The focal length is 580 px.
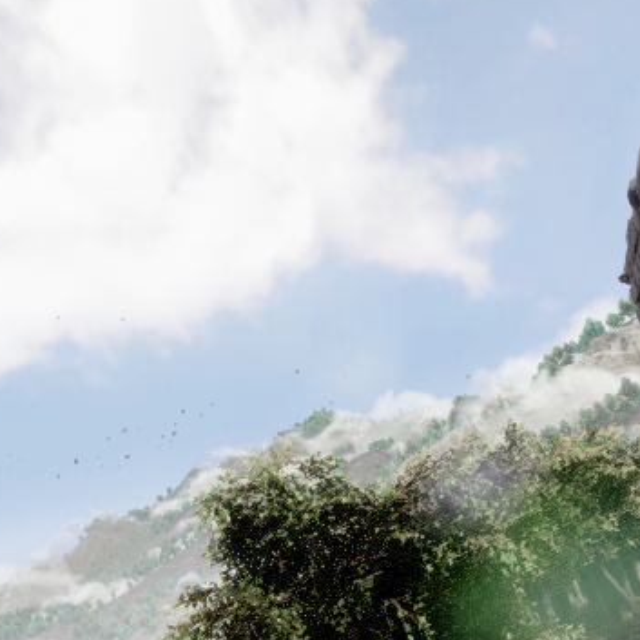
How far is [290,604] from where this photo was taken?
609 centimetres

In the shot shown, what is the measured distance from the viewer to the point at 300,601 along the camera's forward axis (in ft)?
19.9

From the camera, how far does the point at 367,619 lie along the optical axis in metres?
6.25

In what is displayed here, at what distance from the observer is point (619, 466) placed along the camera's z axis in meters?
23.0

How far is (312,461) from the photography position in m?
8.26

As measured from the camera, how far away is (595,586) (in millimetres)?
26709

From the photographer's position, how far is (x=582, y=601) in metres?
42.7

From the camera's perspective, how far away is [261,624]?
5.70 meters

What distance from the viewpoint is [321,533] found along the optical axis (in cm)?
819
